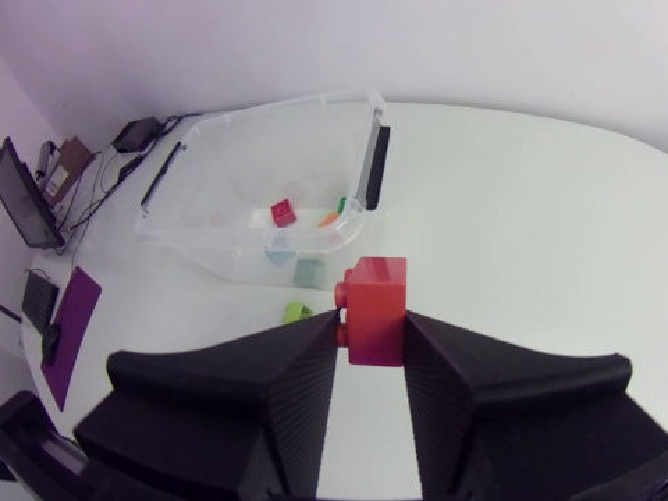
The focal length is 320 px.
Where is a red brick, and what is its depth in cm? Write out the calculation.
Location: (376, 309)
Endpoints: (345, 311), (405, 311)
Apparent span = 405 - 345 = 60 px
Actual span ≈ 1.9 cm
Distance from the camera = focal length · actual span / apparent span = 320 · 1.9 / 60 = 10.1 cm
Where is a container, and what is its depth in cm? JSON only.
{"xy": [269, 181], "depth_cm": 44.8}
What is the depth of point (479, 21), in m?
0.393
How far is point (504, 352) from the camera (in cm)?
5.6
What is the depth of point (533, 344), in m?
0.303
